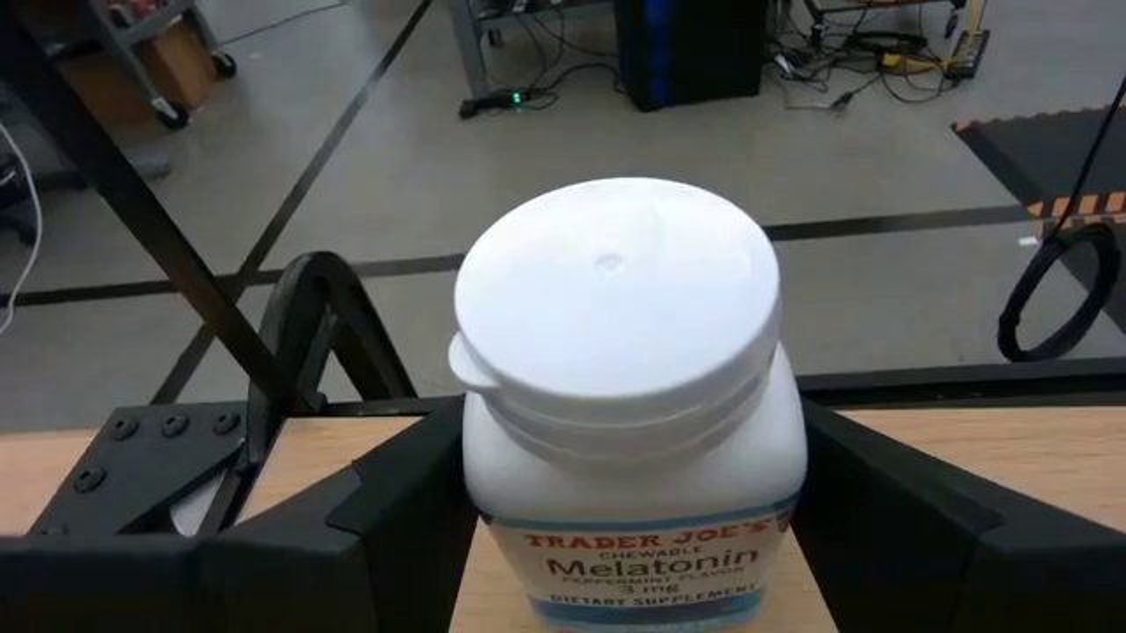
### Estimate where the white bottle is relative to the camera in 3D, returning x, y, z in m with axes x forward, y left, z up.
(0.066, -0.008, -0.013)

